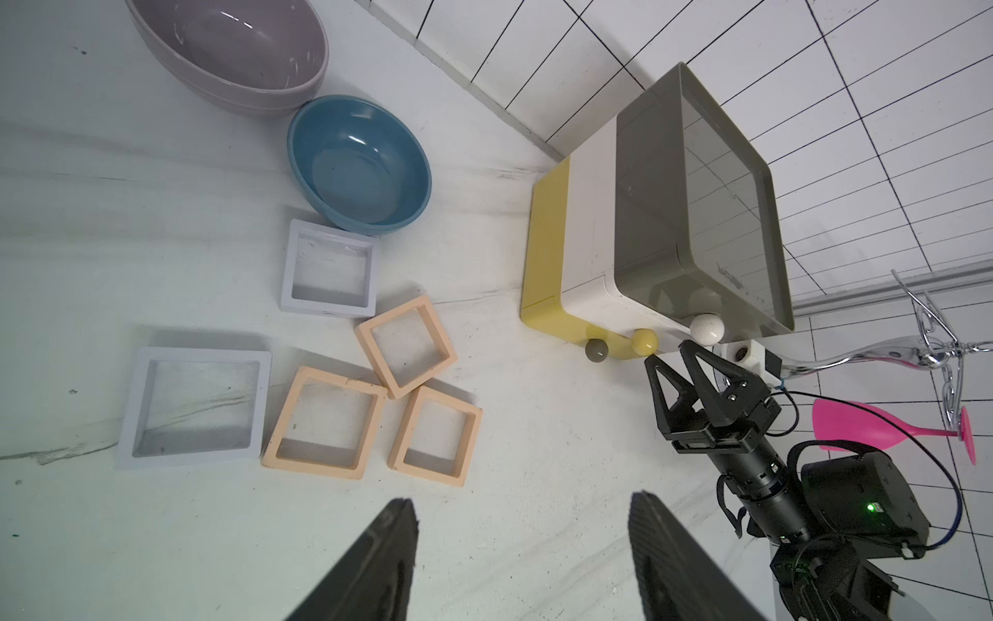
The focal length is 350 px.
Query: Judging by the image, which way, down or up, should the lilac bowl at column 246, row 50 go to reach the blue bowl at column 360, row 166?
Result: Down.
Query: Quick check: does the blue bowl at column 360, row 166 need to move right to match the stationary gripper's horizontal position?
Result: Yes.
Query: To widen the gripper's gap from the lilac bowl at column 246, row 50, is a move to the left or to the right needed?
Result: Right.
